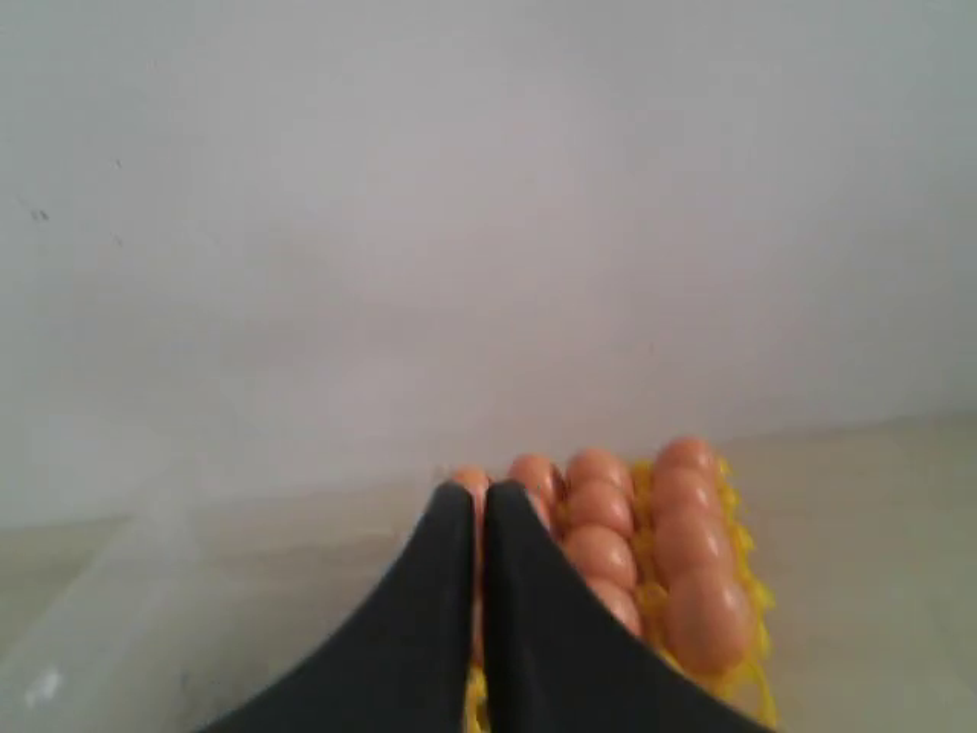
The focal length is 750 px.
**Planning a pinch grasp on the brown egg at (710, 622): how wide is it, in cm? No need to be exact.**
4 centimetres

